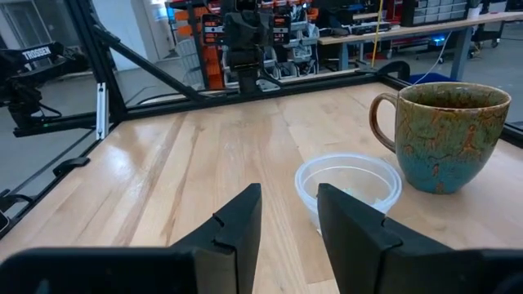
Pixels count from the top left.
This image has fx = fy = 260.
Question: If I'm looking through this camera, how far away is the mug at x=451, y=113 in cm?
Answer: 24.5 cm

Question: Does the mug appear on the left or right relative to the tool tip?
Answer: right

